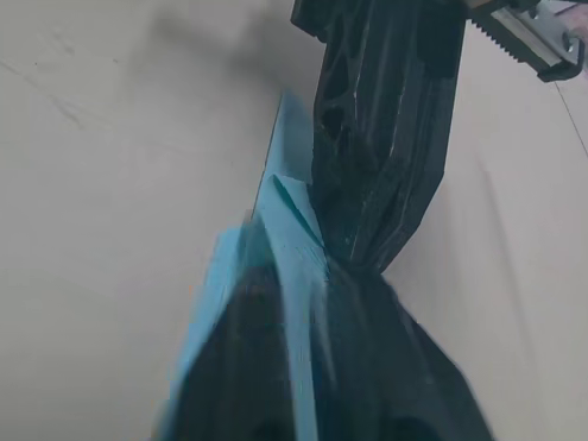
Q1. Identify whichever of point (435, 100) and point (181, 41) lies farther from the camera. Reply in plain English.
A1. Between point (435, 100) and point (181, 41), the one lying at greater depth is point (181, 41).

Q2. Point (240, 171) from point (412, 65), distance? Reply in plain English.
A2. The vector from point (240, 171) to point (412, 65) has a length of 2.1 in.

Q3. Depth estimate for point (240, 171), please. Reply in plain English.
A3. The depth at point (240, 171) is 5.2 in.

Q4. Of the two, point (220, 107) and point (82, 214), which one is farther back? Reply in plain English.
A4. Between point (220, 107) and point (82, 214), the greater distance from the camera belongs to point (220, 107).

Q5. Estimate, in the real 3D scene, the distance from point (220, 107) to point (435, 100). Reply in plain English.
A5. distance from point (220, 107) to point (435, 100) is roughly 2.5 in

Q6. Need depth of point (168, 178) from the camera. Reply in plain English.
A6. Measured from the camera, point (168, 178) is 4.7 in away.

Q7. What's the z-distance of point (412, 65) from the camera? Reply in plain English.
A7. Judging by eye, point (412, 65) is 4.5 in from the camera.

